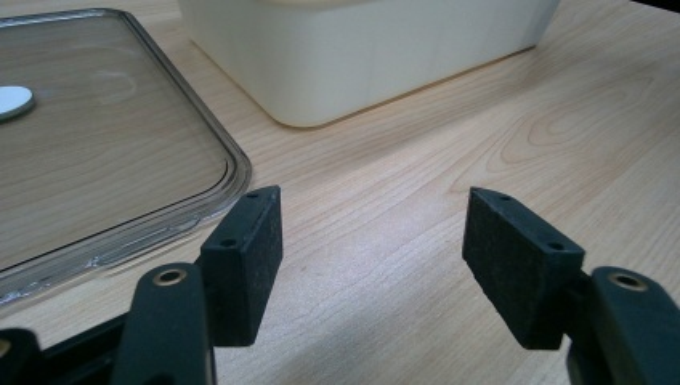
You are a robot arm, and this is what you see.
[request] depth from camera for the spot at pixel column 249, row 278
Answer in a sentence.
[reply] The z-distance from the camera to the spot at pixel column 249, row 278 is 7.2 cm.
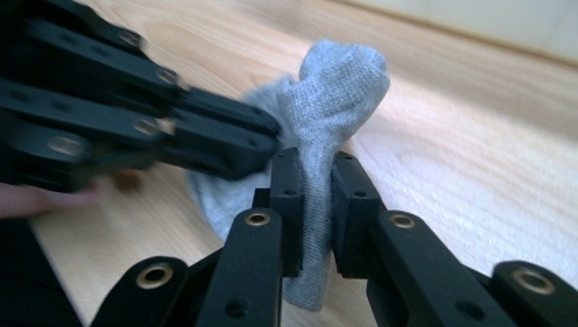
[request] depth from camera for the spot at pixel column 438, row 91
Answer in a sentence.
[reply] The z-distance from the camera to the spot at pixel column 438, row 91 is 14.5 cm.
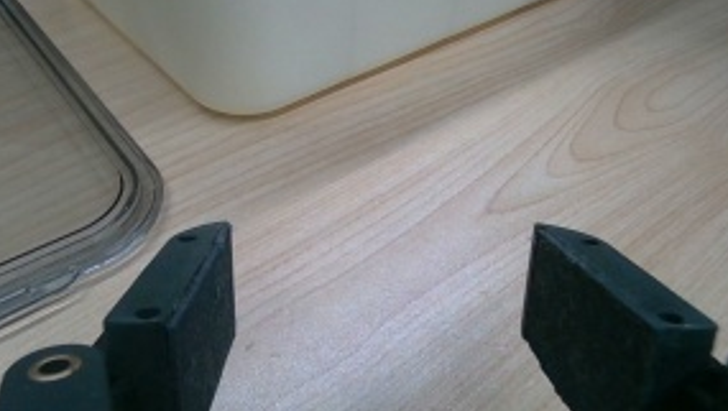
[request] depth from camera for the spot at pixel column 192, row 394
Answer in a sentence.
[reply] The z-distance from the camera to the spot at pixel column 192, row 394 is 7.6 cm.
